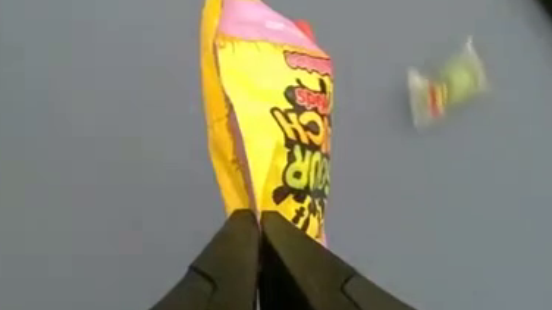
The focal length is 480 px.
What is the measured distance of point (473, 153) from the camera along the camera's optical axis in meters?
0.328

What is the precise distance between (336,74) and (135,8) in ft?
0.443

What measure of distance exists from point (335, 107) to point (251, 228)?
222mm

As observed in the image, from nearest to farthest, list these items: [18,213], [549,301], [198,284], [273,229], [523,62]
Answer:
[198,284] < [273,229] < [18,213] < [549,301] < [523,62]

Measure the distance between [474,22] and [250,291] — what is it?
34.7 cm

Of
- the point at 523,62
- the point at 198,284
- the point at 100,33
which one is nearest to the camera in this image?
the point at 198,284

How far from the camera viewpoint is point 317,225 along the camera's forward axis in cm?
12.3

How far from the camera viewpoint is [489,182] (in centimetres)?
32.6

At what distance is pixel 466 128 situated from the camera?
0.333 metres

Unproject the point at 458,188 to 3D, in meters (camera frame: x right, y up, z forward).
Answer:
(0.114, -0.021, 0.318)

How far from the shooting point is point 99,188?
25.3 cm

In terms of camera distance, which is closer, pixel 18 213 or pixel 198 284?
pixel 198 284

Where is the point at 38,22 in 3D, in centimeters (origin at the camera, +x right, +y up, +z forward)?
(-14.1, 7.9, 26.7)

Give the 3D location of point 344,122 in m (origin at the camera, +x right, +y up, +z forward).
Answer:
(0.042, 0.020, 0.307)

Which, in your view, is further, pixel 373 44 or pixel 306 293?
pixel 373 44

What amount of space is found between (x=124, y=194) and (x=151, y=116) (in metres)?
0.049

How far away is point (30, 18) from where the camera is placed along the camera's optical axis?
0.266 m

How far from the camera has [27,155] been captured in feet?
0.806

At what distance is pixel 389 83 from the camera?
0.325 m

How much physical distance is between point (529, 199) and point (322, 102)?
25.2cm

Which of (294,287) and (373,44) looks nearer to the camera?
(294,287)

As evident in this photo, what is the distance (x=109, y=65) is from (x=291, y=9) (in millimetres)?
126

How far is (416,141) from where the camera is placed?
31.8 centimetres
